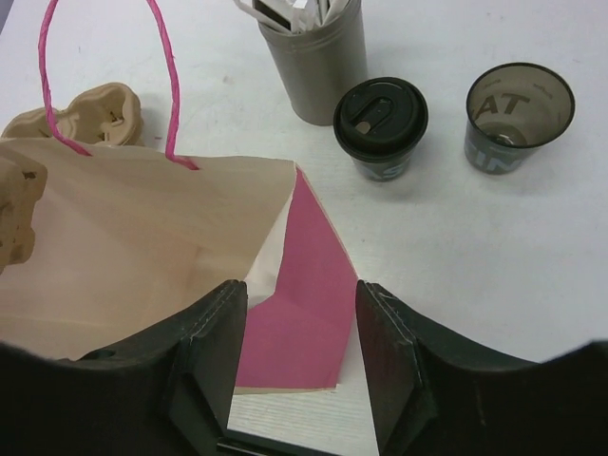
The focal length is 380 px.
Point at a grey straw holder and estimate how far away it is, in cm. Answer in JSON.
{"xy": [321, 62], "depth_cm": 36.9}
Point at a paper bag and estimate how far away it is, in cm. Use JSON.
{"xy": [140, 233], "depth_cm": 33.8}
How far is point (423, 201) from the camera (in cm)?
42.1
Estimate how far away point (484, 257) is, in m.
0.39
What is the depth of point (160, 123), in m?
0.54
